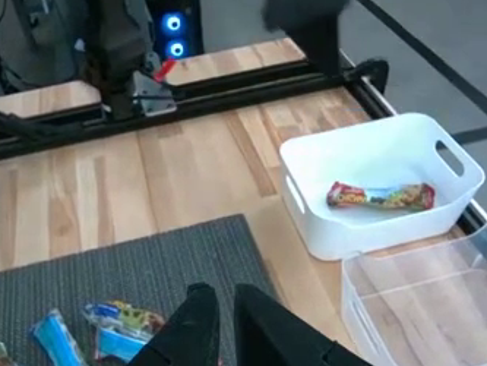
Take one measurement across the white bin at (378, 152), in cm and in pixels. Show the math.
Physical size ≈ 15.3 cm
Edges: (368, 123), (397, 243)
Size in the image = √((397 − 368)² + (243 − 123)²) = 123 px
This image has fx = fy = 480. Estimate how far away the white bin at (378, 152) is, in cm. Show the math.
Distance from the camera = focal length × physical size ÷ size in the image = 480 × 15.3 ÷ 123 = 59.7 cm
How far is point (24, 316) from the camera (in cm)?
54.0
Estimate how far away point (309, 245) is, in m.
0.550
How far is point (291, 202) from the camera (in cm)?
57.5
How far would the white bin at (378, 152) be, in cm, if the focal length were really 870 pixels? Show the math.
Distance from the camera = focal length × physical size ÷ size in the image = 870 × 15.3 ÷ 123 = 108.2 cm
